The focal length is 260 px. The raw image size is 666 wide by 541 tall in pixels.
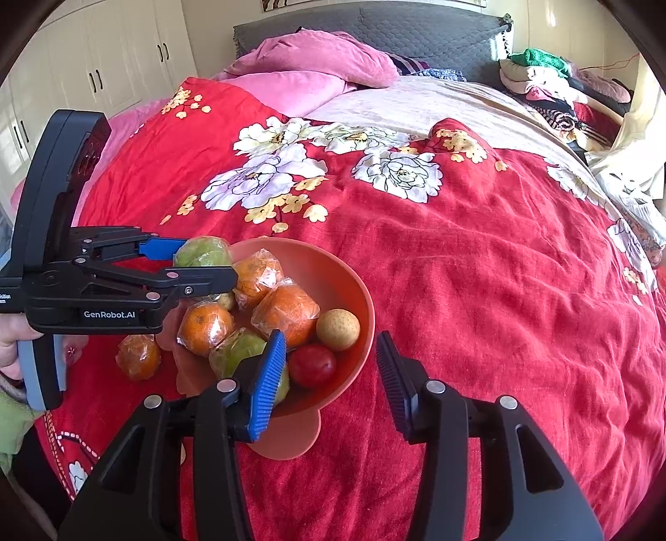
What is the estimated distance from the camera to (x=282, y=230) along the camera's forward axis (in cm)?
23.2

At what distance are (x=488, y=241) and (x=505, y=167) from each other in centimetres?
17.2

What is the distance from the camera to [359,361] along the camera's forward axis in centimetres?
13.1

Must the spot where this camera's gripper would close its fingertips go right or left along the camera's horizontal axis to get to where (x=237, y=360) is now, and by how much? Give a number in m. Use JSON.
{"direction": "left", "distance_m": 0.051}

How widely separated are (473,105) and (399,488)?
0.900m

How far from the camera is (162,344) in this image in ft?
0.526

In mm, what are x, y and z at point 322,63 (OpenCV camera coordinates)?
(-23, -670, 603)

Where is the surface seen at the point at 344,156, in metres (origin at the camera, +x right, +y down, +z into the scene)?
(0.019, -0.149, 0.300)

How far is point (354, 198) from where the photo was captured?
24.4cm

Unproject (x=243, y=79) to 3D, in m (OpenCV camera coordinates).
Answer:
(-0.189, -0.429, 0.418)

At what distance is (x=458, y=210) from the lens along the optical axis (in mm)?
228

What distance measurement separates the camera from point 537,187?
0.826 feet

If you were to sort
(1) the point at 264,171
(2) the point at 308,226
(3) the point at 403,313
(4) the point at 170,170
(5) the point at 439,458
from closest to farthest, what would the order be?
1. (5) the point at 439,458
2. (3) the point at 403,313
3. (2) the point at 308,226
4. (1) the point at 264,171
5. (4) the point at 170,170

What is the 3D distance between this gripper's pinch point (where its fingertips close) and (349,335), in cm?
1.7

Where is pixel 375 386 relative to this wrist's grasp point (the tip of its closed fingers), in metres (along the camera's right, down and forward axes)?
(0.025, 0.028, 0.005)

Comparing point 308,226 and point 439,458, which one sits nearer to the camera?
point 439,458

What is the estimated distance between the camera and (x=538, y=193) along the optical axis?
0.763 feet

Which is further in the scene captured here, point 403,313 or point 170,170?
point 170,170

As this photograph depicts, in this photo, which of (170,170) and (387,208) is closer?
(387,208)

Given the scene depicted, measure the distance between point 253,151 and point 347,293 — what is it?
13.23 inches

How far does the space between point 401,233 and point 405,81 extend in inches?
45.94

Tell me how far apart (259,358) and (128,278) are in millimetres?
80

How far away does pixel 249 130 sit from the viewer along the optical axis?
1.309 ft

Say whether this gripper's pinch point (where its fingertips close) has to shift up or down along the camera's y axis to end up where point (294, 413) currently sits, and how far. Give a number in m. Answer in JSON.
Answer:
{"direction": "down", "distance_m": 0.037}

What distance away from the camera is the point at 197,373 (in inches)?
5.84

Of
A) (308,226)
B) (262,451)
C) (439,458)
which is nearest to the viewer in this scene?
(439,458)

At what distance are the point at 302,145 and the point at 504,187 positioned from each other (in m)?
0.280
